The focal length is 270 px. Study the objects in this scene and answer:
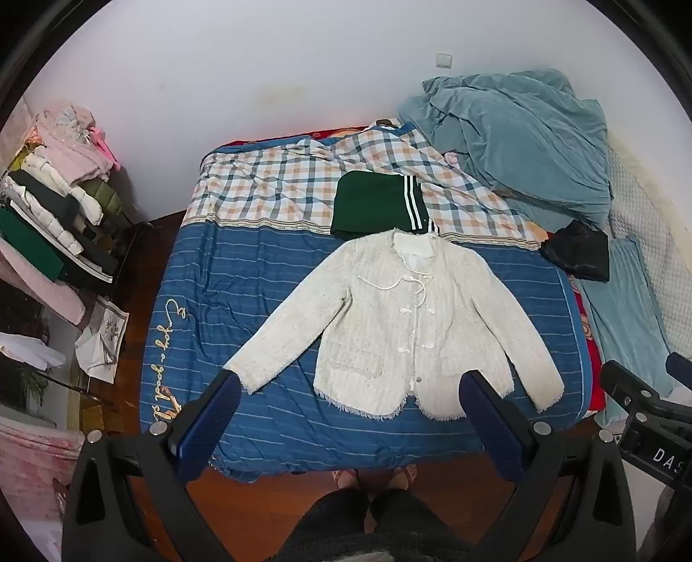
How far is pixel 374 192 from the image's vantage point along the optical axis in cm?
84.3

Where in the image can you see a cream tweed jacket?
(402,320)

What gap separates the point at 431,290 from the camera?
2.235 feet

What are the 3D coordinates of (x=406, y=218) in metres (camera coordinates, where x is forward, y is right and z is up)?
(0.774, 0.178, 0.219)

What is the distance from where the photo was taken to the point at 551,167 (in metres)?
0.635

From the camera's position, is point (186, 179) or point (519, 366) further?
point (186, 179)

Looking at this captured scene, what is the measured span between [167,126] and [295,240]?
1.111 m

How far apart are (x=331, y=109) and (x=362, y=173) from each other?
1.678 feet

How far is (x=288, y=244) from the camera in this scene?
2.632 feet

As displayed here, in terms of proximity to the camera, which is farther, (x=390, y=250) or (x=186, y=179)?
(x=186, y=179)

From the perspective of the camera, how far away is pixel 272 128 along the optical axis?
1.145 meters

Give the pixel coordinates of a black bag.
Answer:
(580, 255)

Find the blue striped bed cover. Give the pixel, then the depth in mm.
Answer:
[260,268], 763 mm

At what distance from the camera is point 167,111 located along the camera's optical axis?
90.8 cm

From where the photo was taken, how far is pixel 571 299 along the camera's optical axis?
625 mm

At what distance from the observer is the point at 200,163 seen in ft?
4.137

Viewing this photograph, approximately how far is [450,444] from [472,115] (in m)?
1.021

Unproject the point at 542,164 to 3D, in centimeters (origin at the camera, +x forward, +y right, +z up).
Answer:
(65.0, 66.0, 43.0)

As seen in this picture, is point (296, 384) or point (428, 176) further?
point (428, 176)

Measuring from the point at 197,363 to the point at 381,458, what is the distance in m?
0.526
